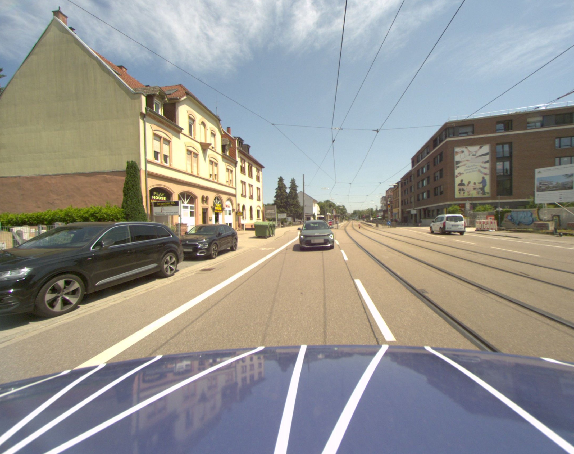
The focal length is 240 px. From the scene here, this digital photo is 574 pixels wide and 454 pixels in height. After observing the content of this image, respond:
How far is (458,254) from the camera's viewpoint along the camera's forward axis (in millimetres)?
9444

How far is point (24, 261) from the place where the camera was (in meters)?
4.75

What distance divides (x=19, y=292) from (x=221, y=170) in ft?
84.5

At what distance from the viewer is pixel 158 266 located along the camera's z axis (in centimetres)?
717

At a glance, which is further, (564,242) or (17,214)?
(17,214)

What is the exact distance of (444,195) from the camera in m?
39.9

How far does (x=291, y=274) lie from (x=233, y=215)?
84.0 ft

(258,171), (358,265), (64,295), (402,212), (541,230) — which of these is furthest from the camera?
(402,212)

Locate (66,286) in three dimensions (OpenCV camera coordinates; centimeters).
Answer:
(-405, 110, 478)

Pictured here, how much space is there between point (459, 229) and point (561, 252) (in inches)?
378

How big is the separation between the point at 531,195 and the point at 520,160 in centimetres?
564

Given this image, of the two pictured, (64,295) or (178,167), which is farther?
(178,167)

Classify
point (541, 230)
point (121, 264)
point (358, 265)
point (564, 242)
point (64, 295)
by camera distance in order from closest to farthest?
point (64, 295), point (121, 264), point (358, 265), point (564, 242), point (541, 230)

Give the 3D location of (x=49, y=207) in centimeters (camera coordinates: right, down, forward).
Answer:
(-1714, -143, 1882)

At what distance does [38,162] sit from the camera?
18.9m

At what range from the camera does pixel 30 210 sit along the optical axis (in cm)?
1918

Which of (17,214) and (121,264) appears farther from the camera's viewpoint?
(17,214)

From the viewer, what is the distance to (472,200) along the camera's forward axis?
37.0m

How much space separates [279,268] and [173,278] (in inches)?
136

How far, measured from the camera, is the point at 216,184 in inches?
1083

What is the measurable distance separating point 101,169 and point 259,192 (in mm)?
25994

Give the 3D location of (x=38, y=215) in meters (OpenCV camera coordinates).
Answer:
(-16.53, -0.75, 17.44)

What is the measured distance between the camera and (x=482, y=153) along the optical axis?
36257mm
